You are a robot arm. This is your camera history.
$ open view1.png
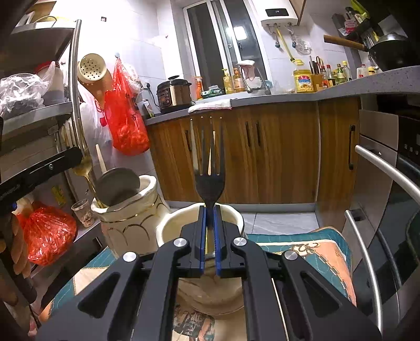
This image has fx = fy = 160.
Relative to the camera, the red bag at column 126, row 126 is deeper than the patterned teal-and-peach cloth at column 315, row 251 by 0.680 meters.
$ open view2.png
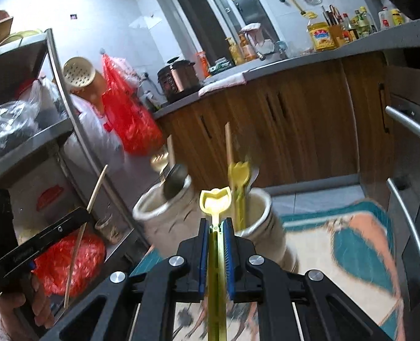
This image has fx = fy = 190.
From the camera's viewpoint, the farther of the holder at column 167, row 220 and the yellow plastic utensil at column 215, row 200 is the holder.
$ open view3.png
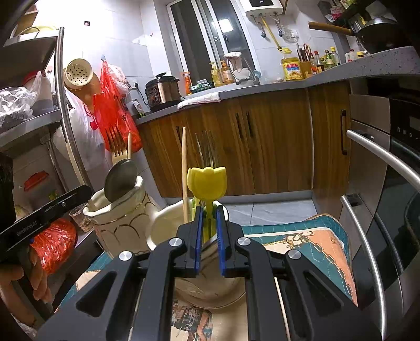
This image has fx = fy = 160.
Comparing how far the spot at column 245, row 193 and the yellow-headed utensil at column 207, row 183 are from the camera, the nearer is the yellow-headed utensil at column 207, row 183.
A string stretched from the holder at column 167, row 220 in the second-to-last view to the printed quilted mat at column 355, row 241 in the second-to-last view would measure 0.251 meters.
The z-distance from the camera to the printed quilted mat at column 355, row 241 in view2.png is 0.191 meters.
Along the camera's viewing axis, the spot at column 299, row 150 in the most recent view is 0.860 meters out.
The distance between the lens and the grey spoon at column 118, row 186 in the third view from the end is 0.120 meters.
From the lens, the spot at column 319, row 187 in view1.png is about 0.835 meters away.
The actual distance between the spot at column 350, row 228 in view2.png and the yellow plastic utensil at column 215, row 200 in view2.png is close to 0.225 meters.
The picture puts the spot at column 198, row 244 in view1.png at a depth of 0.080 meters.
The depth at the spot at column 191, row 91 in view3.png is 1.459 meters.
